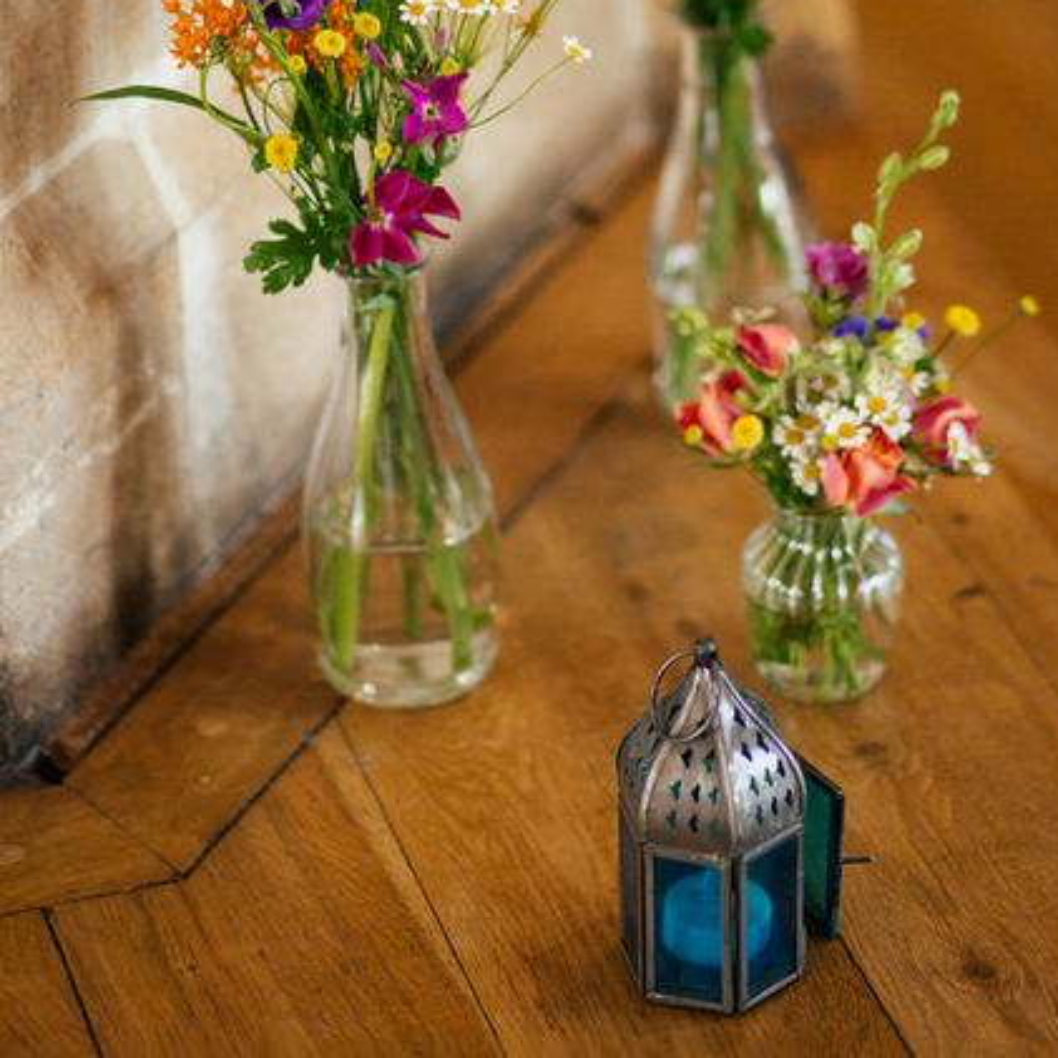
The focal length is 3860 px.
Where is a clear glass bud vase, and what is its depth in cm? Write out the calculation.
Position in the image: (400, 513)
Edges: (385, 282), (410, 704)
Size in pixels = √((410 − 385)² + (704 − 282)²) = 423 px
Physical size ≈ 18.1 cm
Depth = focal length × physical size ÷ size in pixels = 3860 × 18.1 ÷ 423 = 165.2 cm
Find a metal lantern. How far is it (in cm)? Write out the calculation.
Position in the image: (712, 845)
Edges: (702, 644), (722, 1011)
Size in pixels = √((722 − 702)² + (1011 − 644)²) = 368 px
Physical size ≈ 13.9 cm
Depth = focal length × physical size ÷ size in pixels = 3860 × 13.9 ÷ 368 = 145.8 cm
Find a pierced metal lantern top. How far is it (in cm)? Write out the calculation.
Position in the image: (707, 765)
Edges: (667, 662), (745, 850)
Size in pixels = √((745 − 667)² + (850 − 662)²) = 204 px
Physical size ≈ 7.7 cm
Depth = focal length × physical size ÷ size in pixels = 3860 × 7.7 ÷ 204 = 145.7 cm
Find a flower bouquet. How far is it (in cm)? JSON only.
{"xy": [363, 104], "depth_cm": 154.6}
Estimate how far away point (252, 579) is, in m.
1.751
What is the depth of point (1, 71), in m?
1.552
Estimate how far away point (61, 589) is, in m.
1.638
